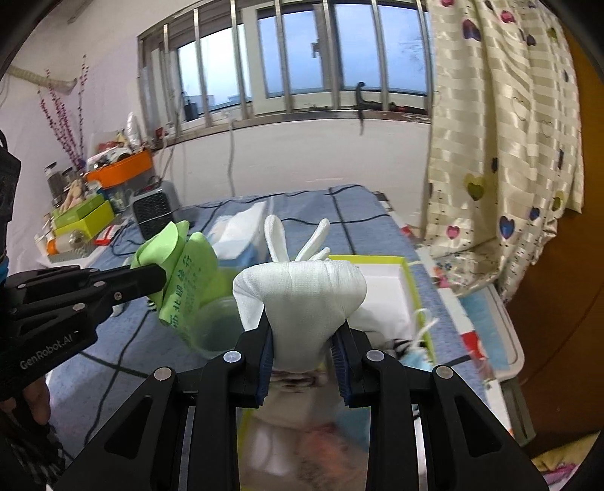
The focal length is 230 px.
which farther the surface at x=475, y=159 or the surface at x=266, y=257:
the surface at x=475, y=159
bunched white glove (x, y):
x=302, y=287
camera-nearest of the surface at x=172, y=121 and the surface at x=373, y=275:
the surface at x=373, y=275
